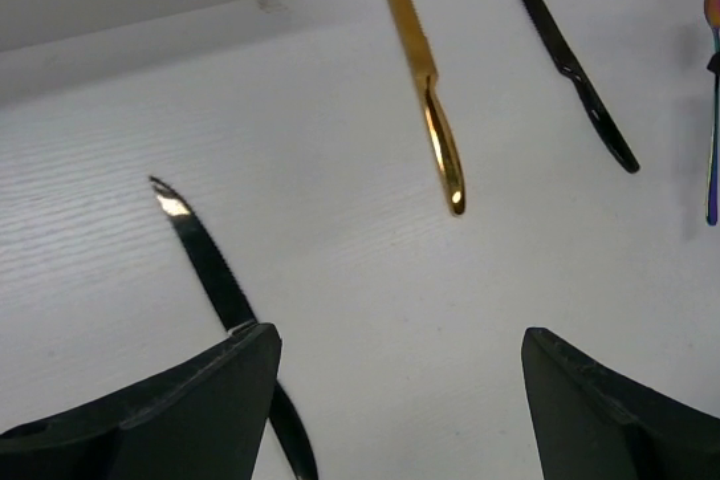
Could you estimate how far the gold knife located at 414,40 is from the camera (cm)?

Its depth is about 36.9 cm.

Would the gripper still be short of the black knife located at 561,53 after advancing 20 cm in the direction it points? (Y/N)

Y.

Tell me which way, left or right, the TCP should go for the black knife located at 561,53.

Going by the photo, right.

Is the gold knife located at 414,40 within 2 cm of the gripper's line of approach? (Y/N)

N.

